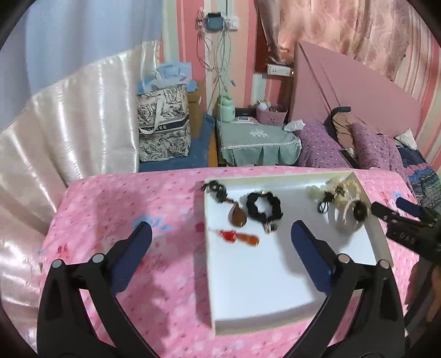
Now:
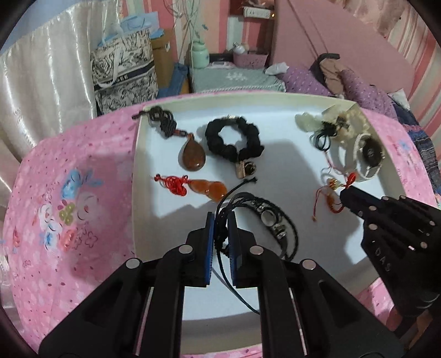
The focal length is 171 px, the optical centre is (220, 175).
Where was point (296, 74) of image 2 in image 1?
[311, 130]
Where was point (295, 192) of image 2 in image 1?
hidden
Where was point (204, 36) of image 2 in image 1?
[231, 91]
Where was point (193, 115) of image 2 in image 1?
[236, 187]
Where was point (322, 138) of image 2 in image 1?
[322, 204]
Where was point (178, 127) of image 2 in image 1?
[228, 196]
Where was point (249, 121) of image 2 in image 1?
[274, 195]
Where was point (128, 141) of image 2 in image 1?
[189, 200]
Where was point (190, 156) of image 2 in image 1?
[236, 217]
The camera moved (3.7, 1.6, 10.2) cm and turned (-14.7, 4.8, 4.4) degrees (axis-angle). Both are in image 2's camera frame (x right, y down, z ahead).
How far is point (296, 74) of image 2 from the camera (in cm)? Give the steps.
In image 1: (311, 130)
Lens distortion: too large to triangulate
Depth ≈ 73.1 cm
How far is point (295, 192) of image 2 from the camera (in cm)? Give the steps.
In image 1: hidden, so can't triangulate
Depth ≈ 16.4 cm
